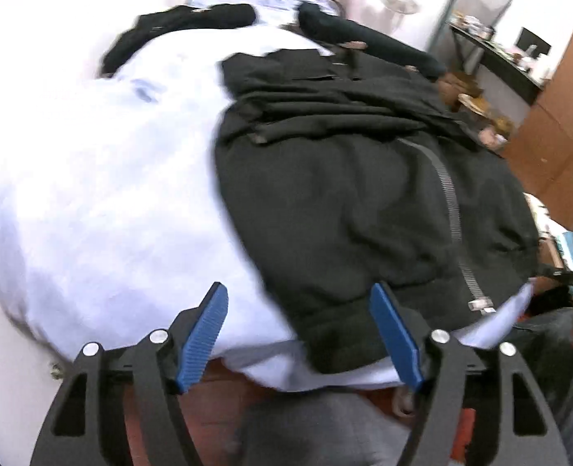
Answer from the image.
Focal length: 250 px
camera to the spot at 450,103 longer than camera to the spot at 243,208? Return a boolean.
true

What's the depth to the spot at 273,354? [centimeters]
16.9

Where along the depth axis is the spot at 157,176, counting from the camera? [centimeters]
14.0

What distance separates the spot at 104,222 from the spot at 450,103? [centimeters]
221.2

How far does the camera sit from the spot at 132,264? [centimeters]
11.3

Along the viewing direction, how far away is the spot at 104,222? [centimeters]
10.9

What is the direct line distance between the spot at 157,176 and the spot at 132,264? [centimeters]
5.7

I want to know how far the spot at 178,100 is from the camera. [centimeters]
28.0

